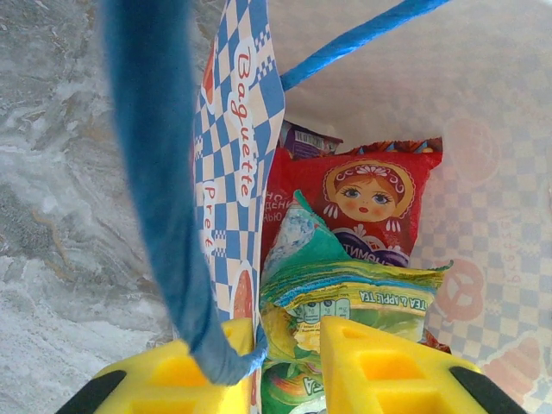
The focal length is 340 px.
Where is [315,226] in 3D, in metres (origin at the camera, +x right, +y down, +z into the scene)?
(0.023, 0.013, 0.226)

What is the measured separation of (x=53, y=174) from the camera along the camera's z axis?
30.2cm

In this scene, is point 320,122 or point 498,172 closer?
point 498,172

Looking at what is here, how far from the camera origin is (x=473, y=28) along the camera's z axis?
19.2cm

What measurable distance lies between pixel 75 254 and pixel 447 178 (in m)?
0.335

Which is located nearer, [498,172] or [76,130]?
[498,172]

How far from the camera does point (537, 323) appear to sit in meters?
0.226

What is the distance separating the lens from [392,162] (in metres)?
0.279

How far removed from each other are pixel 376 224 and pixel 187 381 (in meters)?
0.198

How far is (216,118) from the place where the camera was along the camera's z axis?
0.127m

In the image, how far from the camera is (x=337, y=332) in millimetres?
78

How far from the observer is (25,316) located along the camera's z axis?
28.7 cm

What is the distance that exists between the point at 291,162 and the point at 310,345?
0.169 meters

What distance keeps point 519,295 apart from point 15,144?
42.2 centimetres

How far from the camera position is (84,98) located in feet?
1.036

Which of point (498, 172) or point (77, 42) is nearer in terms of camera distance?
point (498, 172)

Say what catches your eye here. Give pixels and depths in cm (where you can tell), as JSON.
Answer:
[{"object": "blue cord handle", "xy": [154, 172]}, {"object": "green-yellow packet", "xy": [354, 303], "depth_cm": 17.9}, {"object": "red packet", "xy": [371, 198], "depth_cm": 25.4}]

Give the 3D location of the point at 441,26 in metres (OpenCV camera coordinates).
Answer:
(0.094, -0.106, 0.196)
